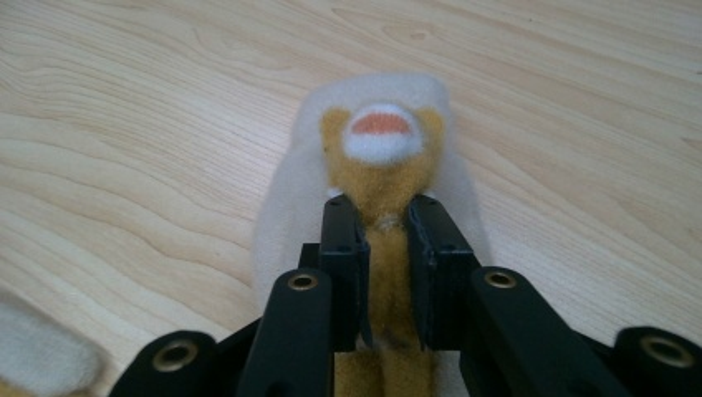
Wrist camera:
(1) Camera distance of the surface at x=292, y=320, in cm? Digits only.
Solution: 5.9
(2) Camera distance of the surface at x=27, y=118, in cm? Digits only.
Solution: 20.2
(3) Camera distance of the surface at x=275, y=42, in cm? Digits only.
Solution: 23.0
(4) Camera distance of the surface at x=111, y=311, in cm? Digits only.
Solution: 15.1
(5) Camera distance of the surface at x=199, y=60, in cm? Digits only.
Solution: 22.3
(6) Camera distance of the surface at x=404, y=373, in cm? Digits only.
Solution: 9.3
